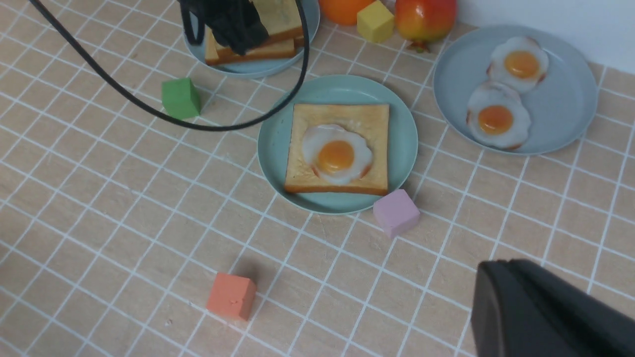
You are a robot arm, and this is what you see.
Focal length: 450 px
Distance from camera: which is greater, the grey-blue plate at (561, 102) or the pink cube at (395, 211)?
That would be the grey-blue plate.
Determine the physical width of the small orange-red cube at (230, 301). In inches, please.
Around 1.7in, I'd say.
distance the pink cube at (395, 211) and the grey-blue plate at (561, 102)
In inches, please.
I'd say 10.0in.
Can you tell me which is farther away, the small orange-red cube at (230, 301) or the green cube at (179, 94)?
The green cube, by depth.
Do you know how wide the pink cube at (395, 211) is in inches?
Looks like 1.6in.
